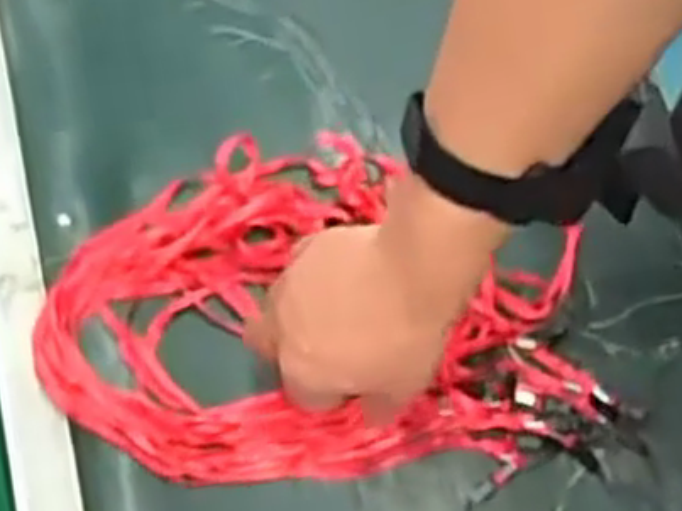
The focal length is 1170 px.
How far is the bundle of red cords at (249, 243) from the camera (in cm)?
71.6
